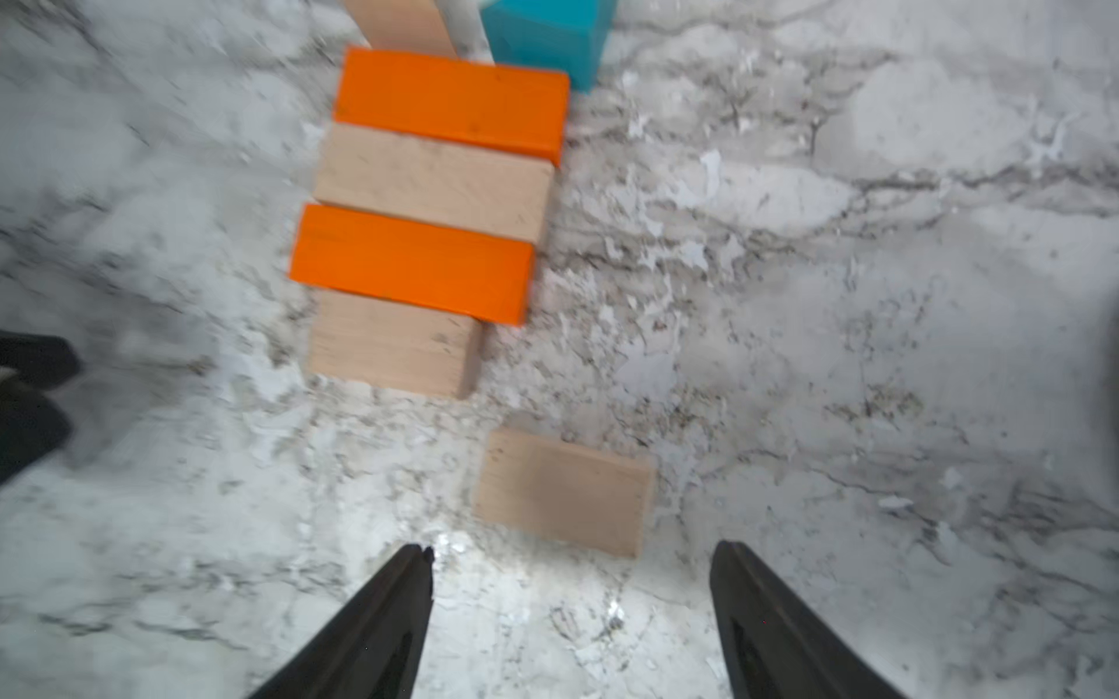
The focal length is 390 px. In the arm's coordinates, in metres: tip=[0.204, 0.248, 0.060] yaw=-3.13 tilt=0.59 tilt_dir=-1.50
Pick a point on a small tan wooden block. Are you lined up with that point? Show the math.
Small tan wooden block: pixel (562, 490)
Spot straight below the gripper: (566, 522)
Error right in the image ≈ -0.001 m
Error up in the image ≈ 0.010 m
Image right, in the arm's axes = (cos(yaw), sin(yaw)) = (cos(-3.13), sin(-3.13)) = (-1.000, -0.012)
Image up, in the arm's axes = (-sin(yaw), cos(yaw)) = (0.012, -1.000)
Move = error right · image right + error up · image up = -0.001 · (-1.000, -0.012) + 0.010 · (0.012, -1.000) = (0.001, -0.010) m
Target = tip + move = (0.204, 0.248) + (0.001, -0.010) = (0.205, 0.238) m
Length of the move = √(0.001² + (-0.010)²) = 0.010 m
Lined up (within 0.02 m)? 0.010 < 0.02, so yes
